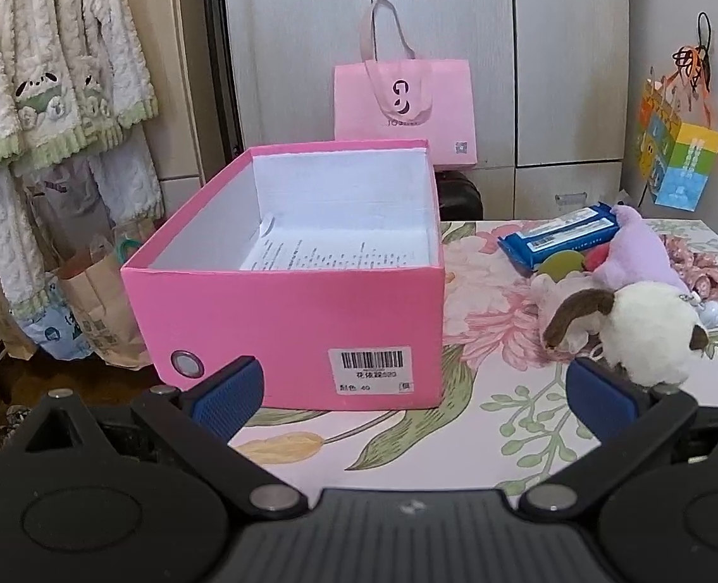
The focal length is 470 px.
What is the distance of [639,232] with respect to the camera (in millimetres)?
336

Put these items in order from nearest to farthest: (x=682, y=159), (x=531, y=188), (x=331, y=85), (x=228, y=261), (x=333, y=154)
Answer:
(x=228, y=261) < (x=333, y=154) < (x=682, y=159) < (x=331, y=85) < (x=531, y=188)

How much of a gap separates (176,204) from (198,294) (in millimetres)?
1170

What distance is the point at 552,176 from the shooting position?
1199 millimetres

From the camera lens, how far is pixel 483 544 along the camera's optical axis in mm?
52

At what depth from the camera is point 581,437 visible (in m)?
0.268

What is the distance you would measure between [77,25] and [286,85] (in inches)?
21.96

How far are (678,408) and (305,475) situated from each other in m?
0.235

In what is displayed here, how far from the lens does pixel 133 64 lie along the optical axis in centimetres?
98.5

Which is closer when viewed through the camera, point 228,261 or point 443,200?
point 228,261

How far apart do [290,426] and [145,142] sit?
116.8 centimetres

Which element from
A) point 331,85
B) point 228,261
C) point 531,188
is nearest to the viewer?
point 228,261

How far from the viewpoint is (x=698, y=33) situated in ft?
2.341

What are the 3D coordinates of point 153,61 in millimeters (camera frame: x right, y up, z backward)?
(-582, 611, -1097)

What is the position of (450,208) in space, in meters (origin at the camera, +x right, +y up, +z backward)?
(0.197, 0.178, -0.996)

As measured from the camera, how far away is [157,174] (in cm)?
127.3

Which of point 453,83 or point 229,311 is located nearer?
point 229,311

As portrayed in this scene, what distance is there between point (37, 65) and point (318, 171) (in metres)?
0.739

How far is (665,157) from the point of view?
2.592ft

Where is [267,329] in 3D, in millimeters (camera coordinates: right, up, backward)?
(-56, -23, -282)

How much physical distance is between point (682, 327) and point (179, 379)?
351 millimetres

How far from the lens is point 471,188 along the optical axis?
104.5 centimetres

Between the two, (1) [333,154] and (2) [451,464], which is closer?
(2) [451,464]
